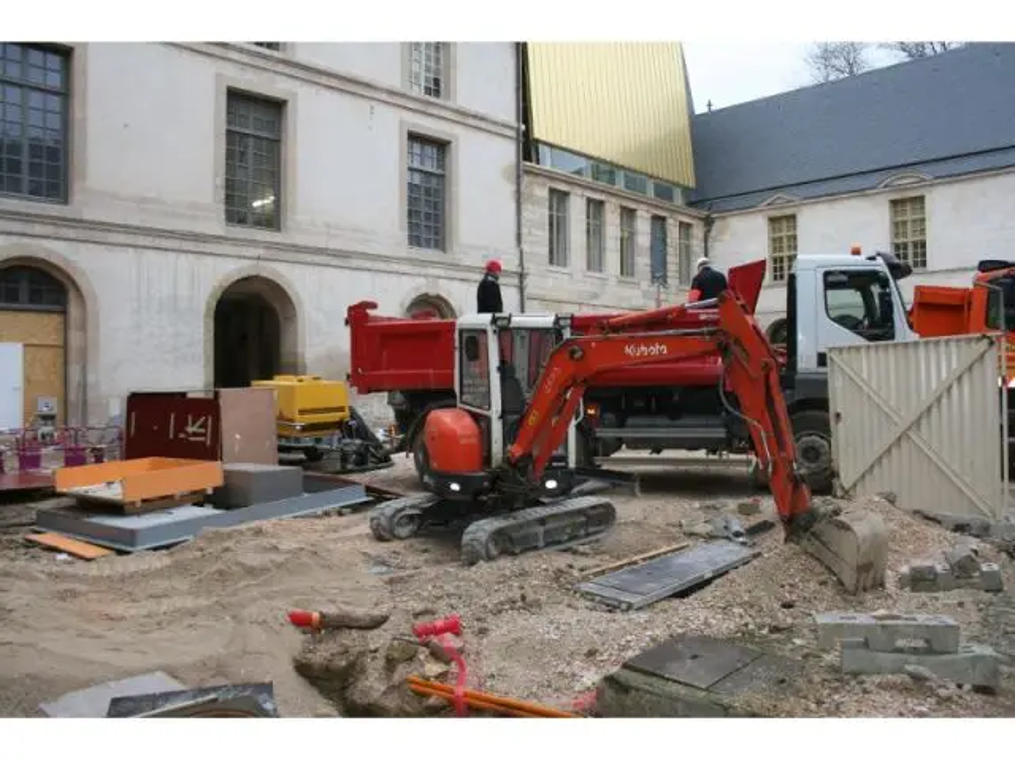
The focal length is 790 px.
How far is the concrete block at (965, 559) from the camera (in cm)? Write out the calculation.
Endpoints: (945, 561), (980, 561)
Real size: about 23.9 cm
Apparent size = 980 - 945 = 35 px
Distance from the camera = focal length * real size / apparent size = 790 * 23.9 / 35 = 539.5 cm
